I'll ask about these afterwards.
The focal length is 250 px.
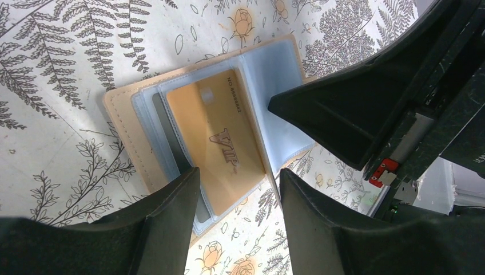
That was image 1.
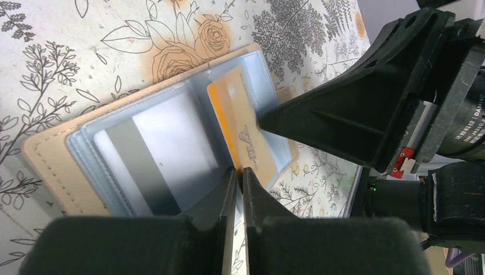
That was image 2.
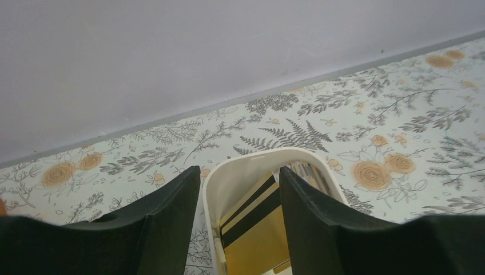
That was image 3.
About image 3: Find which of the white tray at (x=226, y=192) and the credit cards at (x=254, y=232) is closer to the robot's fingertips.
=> Closer one's the credit cards.
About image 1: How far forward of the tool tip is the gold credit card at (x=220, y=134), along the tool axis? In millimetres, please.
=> 33 millimetres from the fingertips.
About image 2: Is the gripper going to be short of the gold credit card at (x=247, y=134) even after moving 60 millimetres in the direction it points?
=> No.
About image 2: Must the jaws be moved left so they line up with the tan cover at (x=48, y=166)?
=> Yes.
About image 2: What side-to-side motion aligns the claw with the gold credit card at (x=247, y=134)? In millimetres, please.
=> It comes to 4 millimetres to the right.
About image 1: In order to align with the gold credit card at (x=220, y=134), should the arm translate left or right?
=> My answer: left.
